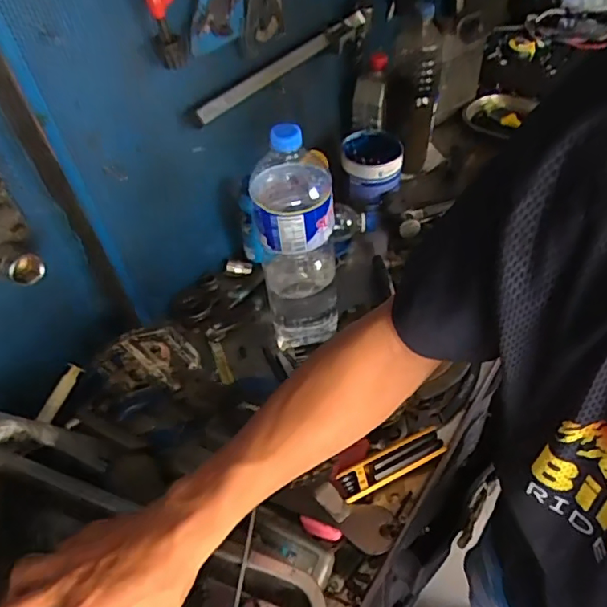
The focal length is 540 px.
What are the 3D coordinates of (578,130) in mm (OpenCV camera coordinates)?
(119, -75, 225)

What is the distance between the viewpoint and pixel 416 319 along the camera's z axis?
38.3cm

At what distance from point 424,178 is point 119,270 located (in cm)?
54.6

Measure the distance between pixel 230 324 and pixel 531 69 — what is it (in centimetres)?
83.3

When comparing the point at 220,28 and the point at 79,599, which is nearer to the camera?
the point at 79,599

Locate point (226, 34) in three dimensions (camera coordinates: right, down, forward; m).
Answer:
(-0.087, -0.311, 0.641)

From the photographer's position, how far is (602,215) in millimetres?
226

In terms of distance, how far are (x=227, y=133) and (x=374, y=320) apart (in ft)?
1.33

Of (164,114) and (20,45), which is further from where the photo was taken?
(164,114)

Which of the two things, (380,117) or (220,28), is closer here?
(220,28)

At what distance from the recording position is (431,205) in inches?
32.79

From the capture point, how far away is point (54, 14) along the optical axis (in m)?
0.51

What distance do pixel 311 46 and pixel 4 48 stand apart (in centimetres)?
41.5

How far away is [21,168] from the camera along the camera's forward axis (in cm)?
52.3

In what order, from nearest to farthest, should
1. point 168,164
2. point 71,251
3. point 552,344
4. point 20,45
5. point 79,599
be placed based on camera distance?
1. point 552,344
2. point 79,599
3. point 20,45
4. point 71,251
5. point 168,164

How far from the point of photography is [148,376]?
2.179 feet

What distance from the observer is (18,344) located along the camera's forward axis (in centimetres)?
59.1

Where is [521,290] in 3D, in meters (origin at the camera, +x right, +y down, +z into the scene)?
(0.116, -0.007, 0.278)

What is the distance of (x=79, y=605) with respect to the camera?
1.196 ft

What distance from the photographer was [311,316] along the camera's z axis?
2.372 ft

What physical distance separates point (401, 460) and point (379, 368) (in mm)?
194

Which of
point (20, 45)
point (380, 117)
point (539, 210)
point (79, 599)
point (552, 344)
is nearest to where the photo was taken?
point (539, 210)

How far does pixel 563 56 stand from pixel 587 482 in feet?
3.50
